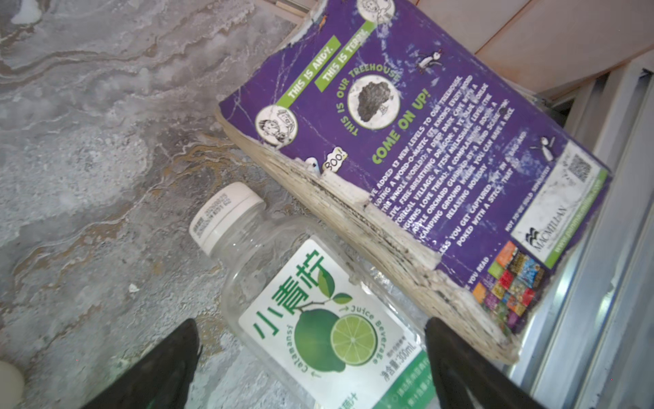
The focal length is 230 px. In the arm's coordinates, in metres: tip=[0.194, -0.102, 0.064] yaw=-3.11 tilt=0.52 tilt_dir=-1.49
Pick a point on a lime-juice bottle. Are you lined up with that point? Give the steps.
Lime-juice bottle: at (318, 312)
Going straight down, the gripper lands at: (316, 317)
Error right in the picture ≈ 0.001 m
Error up in the picture ≈ 0.002 m
Picture right, in the arm's axes = (cos(yaw), sin(yaw)) = (cos(-3.11), sin(-3.11)) = (-1.000, -0.032)
Picture up, in the arm's axes = (-sin(yaw), cos(yaw)) = (0.032, -1.000)
Move = error right × picture right + error up × picture up = 0.001 × (-1.000, -0.032) + 0.002 × (0.032, -1.000) = (-0.001, -0.002) m
Goal = tip + move = (0.194, -0.102) + (-0.001, -0.002) = (0.193, -0.104) m
Distance to move = √((-0.001)² + (-0.002)²) = 0.002 m
Lined up (within 0.02 m)? 0.002 < 0.02, so yes
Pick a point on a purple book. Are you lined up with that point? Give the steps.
Purple book: at (425, 142)
Going straight down, the gripper lands at: (316, 317)
Error right in the picture ≈ 0.061 m
Error up in the picture ≈ 0.083 m
Picture right, in the arm's axes = (cos(yaw), sin(yaw)) = (cos(-3.11), sin(-3.11)) = (-1.000, -0.032)
Picture up, in the arm's axes = (-sin(yaw), cos(yaw)) = (0.032, -1.000)
Move = error right × picture right + error up × picture up = 0.061 × (-1.000, -0.032) + 0.083 × (0.032, -1.000) = (-0.058, -0.085) m
Goal = tip + move = (0.194, -0.102) + (-0.058, -0.085) = (0.136, -0.187) m
Distance to move = √((-0.058)² + (-0.085)²) = 0.103 m
Lined up (within 0.02 m)? 0.103 ≥ 0.02, so no
